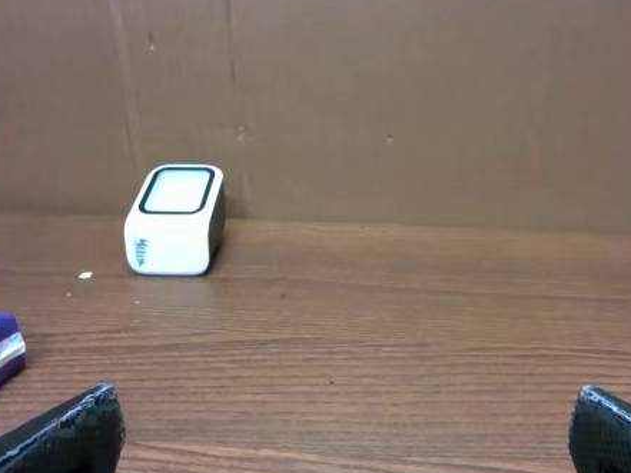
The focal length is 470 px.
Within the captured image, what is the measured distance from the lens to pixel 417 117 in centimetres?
57.5

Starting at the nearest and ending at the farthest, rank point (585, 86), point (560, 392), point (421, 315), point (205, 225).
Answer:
point (560, 392), point (421, 315), point (205, 225), point (585, 86)

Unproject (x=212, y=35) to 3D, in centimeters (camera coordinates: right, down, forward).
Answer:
(-12.3, -24.2, 56.6)

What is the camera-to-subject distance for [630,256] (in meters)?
0.537

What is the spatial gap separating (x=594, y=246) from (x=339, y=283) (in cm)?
33.5

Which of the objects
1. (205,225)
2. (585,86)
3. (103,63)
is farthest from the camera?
(103,63)

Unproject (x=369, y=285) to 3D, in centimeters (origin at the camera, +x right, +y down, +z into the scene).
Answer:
(5.8, 5.2, 48.9)

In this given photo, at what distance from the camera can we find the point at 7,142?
660 mm

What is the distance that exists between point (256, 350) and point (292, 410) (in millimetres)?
75

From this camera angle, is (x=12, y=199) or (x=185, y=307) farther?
(x=12, y=199)

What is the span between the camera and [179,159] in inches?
25.12

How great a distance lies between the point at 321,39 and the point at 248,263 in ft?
0.914

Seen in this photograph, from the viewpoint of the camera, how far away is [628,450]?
72mm

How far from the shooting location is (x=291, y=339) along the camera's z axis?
1.337 ft

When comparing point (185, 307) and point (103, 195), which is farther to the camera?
point (103, 195)

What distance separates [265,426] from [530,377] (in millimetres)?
208

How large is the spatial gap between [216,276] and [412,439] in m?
0.283

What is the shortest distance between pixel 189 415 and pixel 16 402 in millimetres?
130

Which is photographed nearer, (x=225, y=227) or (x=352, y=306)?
(x=352, y=306)

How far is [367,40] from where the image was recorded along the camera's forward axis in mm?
545

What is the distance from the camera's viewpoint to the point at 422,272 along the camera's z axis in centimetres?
51.3

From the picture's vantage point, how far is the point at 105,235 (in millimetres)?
613

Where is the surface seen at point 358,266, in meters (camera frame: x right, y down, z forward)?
(0.049, 0.034, 0.526)
